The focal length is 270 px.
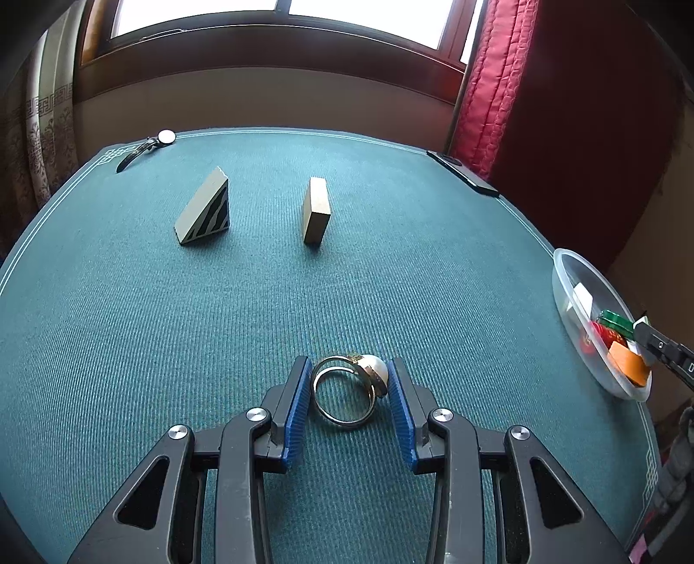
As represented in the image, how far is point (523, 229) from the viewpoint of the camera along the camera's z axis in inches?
13.84

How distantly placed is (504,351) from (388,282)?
0.332 ft

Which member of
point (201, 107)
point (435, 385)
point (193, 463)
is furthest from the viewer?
point (201, 107)

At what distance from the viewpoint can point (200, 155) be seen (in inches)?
10.90

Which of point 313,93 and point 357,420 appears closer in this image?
point 357,420

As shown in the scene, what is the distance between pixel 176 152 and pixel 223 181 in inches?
9.16

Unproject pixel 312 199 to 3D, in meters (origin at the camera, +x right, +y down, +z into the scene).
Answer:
(-0.026, -0.070, 0.188)

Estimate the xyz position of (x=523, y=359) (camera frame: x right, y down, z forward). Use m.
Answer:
(0.134, 0.050, 0.167)

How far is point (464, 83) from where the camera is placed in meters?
0.455

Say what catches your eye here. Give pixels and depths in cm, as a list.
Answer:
- striped wedge block [206, 215]: 16.6 cm
- bowl [564, 278]: 20.2 cm
- tan wooden block [315, 213]: 17.8 cm
- pearl [347, 391]: 12.7 cm
- wristwatch [145, 148]: 25.4 cm
- black phone [464, 174]: 42.4 cm

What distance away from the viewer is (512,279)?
23.6 centimetres

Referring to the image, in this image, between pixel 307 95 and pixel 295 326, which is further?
pixel 307 95

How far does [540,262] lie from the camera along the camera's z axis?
28.8 centimetres

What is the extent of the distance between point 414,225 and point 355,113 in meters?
0.478

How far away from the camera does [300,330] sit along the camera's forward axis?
0.476 ft

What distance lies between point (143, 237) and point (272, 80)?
0.517 m

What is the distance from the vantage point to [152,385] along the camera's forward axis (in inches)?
3.99

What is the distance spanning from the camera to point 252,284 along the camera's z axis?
158mm
